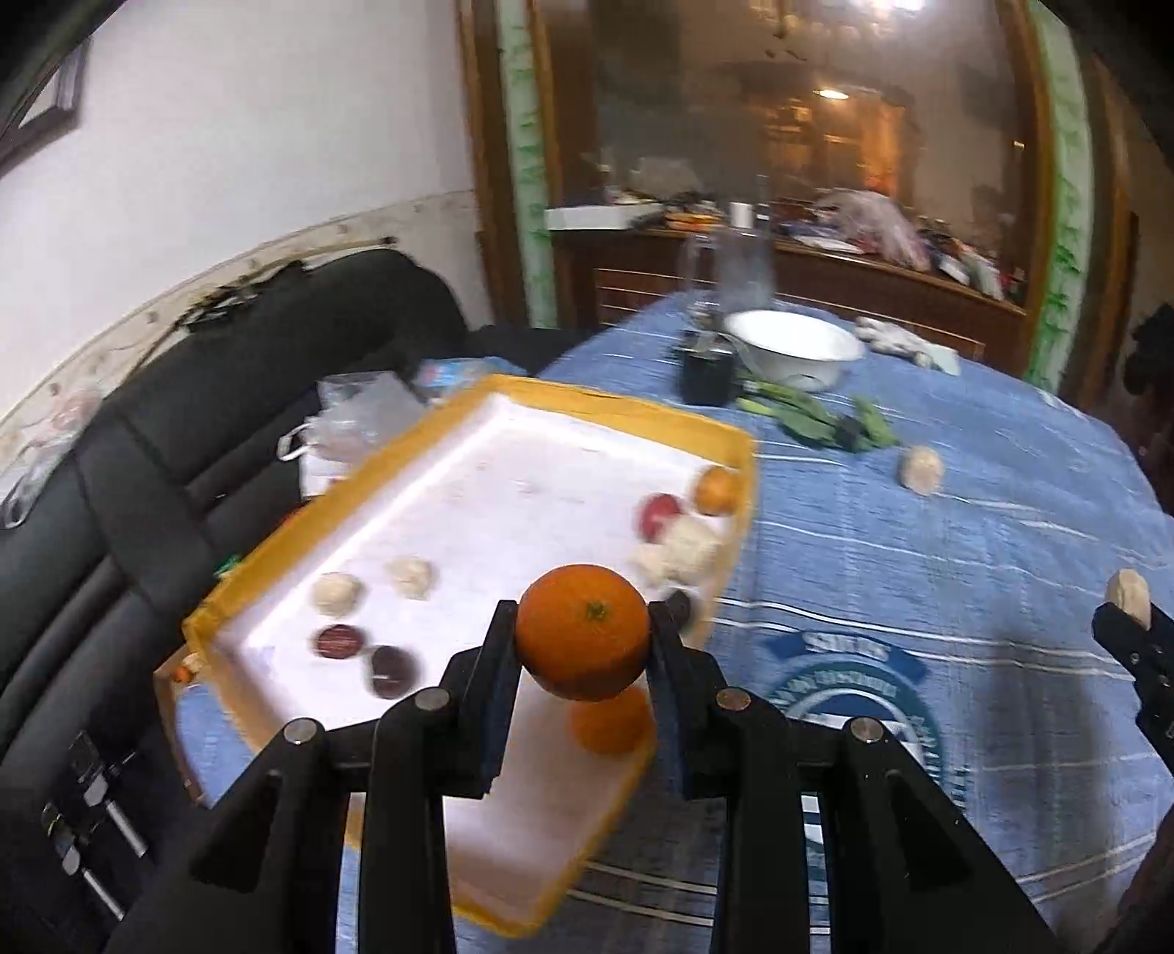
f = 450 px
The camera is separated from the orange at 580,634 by 9.7 cm.
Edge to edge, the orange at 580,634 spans 3.1 cm.
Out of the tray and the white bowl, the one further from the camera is the white bowl.
